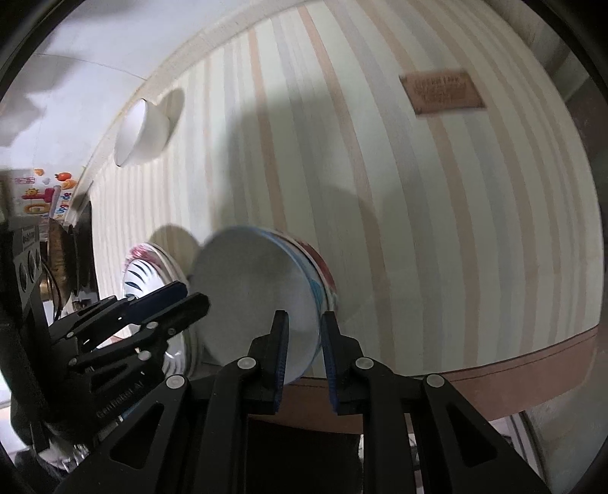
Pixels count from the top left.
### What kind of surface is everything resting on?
A table with a striped cover

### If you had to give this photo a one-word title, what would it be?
Dishes

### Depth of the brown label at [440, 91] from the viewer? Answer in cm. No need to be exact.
14

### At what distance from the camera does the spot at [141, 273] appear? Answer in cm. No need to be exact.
28

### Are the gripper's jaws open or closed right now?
The gripper's jaws are open, with a gap between them.

